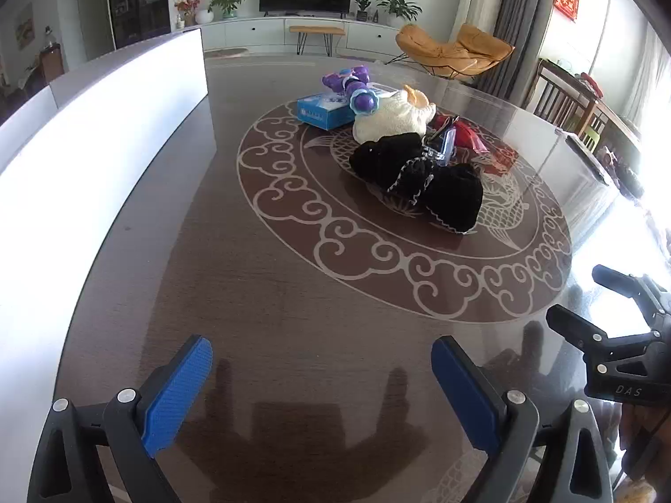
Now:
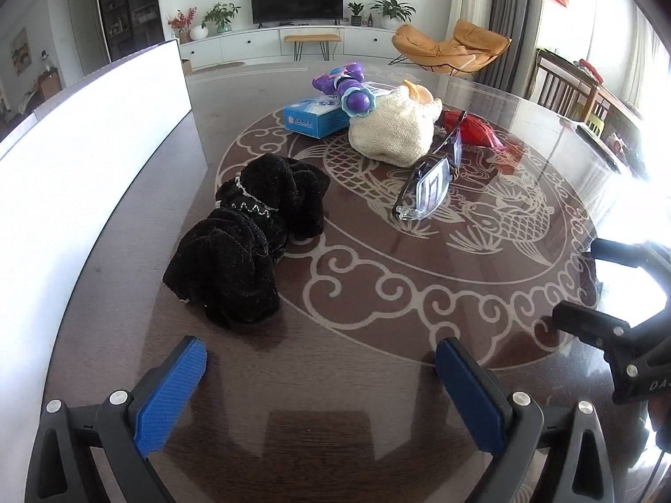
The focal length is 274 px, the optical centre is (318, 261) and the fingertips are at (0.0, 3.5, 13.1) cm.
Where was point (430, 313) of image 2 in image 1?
[414, 273]
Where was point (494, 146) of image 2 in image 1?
[477, 148]
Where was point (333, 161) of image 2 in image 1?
[339, 151]
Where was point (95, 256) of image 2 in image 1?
[120, 222]
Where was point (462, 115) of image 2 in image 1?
[453, 119]
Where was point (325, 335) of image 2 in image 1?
[331, 283]
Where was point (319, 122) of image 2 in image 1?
[328, 117]
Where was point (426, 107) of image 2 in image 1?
[421, 110]
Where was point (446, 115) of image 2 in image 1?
[438, 118]
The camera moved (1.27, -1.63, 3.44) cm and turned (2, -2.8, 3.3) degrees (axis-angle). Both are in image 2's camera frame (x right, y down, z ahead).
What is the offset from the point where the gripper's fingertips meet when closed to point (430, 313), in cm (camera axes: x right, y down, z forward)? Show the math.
Same point in image 1: (414, 273)
Lens distortion: too large to triangulate
Depth ≈ 12.7 cm
Right of the camera ≈ 5.6 cm
Down from the camera ≈ 2.6 cm
From the fingertips = (right, down, depth) - fingertips = (5.6, 2.6, 12.7) - (0.0, 3.5, 13.1) = (5.6, -0.9, -0.4) cm
Is that point where the fingertips would close? no
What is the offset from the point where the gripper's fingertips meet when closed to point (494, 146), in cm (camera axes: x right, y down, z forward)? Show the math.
Same point in image 1: (477, 148)
Lens distortion: too large to triangulate
Depth ≈ 19.6 cm
Right of the camera ≈ 16.1 cm
Down from the camera ≈ -10.5 cm
From the fingertips = (right, down, depth) - fingertips = (16.1, -10.5, 19.6) - (0.0, 3.5, 13.1) = (16.1, -14.0, 6.5) cm
Is that point where the fingertips would close? no
